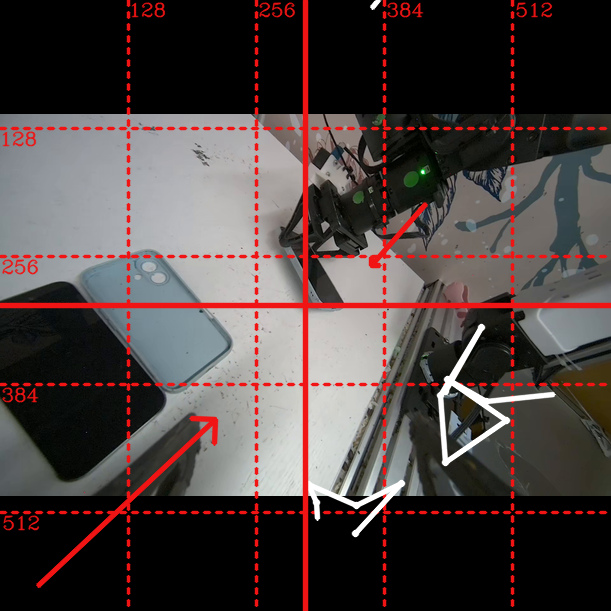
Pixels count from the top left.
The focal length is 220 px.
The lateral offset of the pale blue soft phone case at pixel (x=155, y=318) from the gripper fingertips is 15.1 centimetres to the left.
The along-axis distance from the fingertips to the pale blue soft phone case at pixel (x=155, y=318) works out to 13.1 centimetres.
